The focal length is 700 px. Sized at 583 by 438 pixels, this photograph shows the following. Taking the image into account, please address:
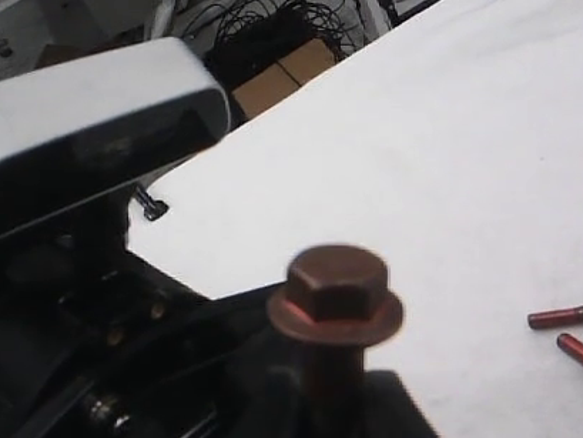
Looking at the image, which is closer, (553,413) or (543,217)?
(553,413)

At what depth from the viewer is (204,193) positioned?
25.47 inches

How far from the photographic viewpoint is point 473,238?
46.9 centimetres

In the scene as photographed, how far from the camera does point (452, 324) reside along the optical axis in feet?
1.40

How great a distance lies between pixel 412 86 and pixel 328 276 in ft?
1.85

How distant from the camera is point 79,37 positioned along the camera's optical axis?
10.784ft

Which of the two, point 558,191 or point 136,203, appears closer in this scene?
point 558,191

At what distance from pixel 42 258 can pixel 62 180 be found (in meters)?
0.04

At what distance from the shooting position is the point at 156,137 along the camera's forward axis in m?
0.17

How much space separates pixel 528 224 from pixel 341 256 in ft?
1.29

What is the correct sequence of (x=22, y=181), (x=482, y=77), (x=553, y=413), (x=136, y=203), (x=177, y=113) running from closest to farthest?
1. (x=22, y=181)
2. (x=177, y=113)
3. (x=553, y=413)
4. (x=482, y=77)
5. (x=136, y=203)

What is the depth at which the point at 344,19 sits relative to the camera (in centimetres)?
240.0

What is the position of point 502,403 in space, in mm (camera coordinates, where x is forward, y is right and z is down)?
(376, 116, 101)

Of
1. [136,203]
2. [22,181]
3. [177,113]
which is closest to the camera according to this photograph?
[22,181]

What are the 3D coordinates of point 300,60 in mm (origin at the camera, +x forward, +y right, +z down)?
(1959, 25, -443)

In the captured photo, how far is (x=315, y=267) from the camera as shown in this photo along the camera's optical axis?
9.1cm

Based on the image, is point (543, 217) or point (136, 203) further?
point (136, 203)

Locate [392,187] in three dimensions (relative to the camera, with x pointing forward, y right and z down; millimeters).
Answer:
(542, 79, -25)

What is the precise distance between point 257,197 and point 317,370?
0.52 m

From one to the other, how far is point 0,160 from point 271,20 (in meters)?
2.07

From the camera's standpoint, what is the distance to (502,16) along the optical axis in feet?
2.08

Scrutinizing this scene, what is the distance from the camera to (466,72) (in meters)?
0.61
